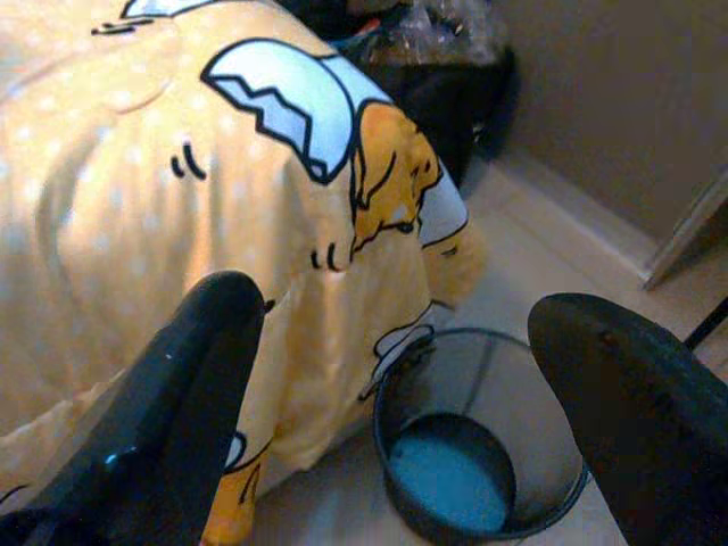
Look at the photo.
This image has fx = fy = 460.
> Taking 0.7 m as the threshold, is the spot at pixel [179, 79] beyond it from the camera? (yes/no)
no
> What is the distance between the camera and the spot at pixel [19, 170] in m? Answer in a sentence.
The camera is 0.270 m from the spot at pixel [19, 170].
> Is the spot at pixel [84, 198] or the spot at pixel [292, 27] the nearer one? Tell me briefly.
The spot at pixel [84, 198], I think.
